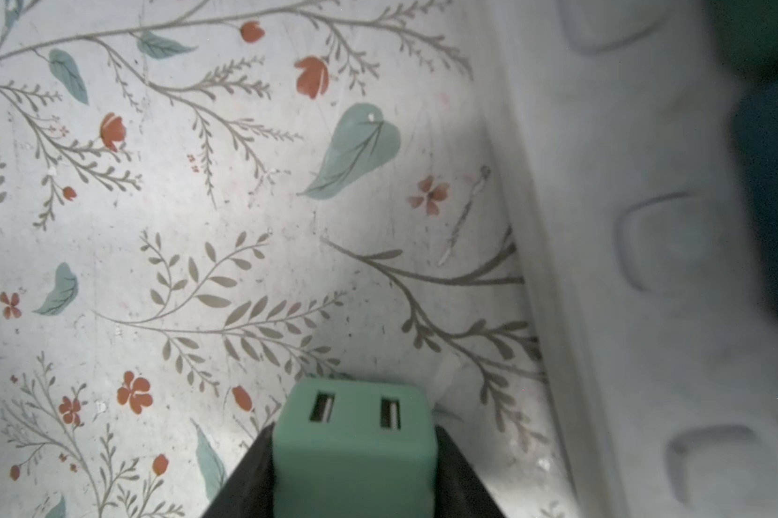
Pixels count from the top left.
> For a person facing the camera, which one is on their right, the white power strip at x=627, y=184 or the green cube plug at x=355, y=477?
The green cube plug
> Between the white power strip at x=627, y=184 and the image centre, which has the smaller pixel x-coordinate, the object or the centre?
The centre
